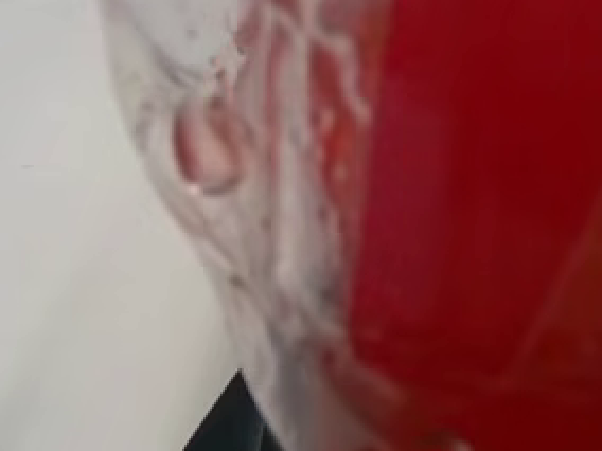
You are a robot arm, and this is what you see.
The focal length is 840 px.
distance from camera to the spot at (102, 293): 17.6cm.
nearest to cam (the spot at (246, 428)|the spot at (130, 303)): The spot at (246, 428).
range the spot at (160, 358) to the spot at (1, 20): 13.7cm.
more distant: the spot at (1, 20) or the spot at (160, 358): The spot at (1, 20).
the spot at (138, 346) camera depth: 16.6cm.
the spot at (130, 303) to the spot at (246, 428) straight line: 10.4cm.
